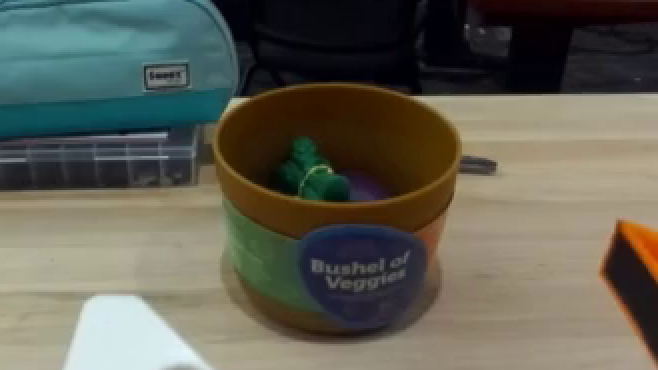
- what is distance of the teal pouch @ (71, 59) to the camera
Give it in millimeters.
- 495 millimeters
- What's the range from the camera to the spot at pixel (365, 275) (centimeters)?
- 37.3 centimeters
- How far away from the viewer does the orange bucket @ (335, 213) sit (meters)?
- 0.349 meters
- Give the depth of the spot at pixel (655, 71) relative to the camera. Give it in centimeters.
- 283.0 centimeters
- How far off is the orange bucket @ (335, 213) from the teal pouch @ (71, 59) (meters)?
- 0.254 meters
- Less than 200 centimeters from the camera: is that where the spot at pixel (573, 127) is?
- yes
